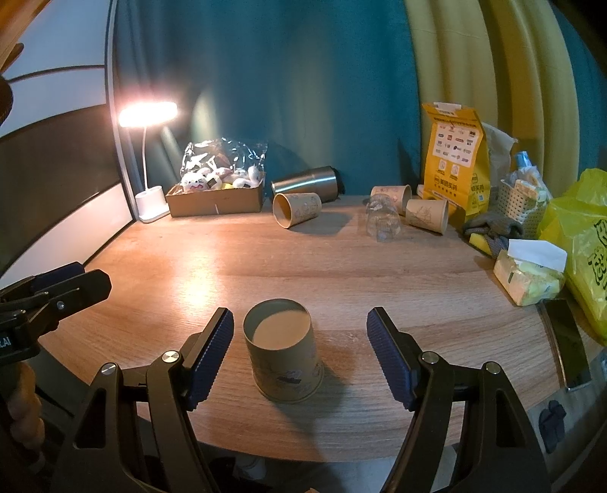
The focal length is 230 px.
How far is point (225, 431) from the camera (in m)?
0.154
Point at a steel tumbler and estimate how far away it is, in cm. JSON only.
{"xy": [305, 184], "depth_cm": 52.1}
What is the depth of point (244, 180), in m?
0.544
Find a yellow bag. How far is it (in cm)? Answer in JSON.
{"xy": [453, 159], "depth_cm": 37.6}
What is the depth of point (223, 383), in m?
0.198
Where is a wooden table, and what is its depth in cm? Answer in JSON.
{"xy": [341, 265], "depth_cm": 35.4}
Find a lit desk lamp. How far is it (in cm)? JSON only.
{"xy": [150, 201], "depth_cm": 55.4}
